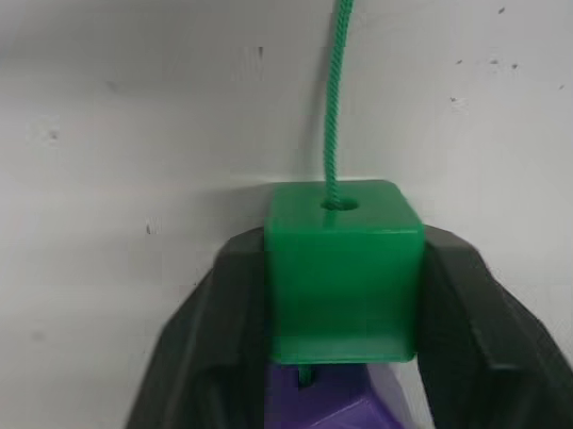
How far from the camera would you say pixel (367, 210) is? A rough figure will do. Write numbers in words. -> eighty-three millimetres
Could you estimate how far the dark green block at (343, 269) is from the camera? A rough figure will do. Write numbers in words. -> seventy-six millimetres
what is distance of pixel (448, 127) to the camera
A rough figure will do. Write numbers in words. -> ninety-five millimetres
